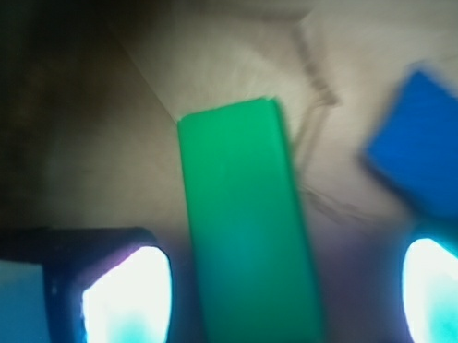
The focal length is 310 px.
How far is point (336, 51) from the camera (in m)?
0.096
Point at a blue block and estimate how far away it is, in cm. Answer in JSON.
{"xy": [454, 159], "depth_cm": 8.1}
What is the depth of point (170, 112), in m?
0.100
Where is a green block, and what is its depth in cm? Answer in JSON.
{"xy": [247, 220], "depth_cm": 7.7}
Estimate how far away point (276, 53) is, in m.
0.097
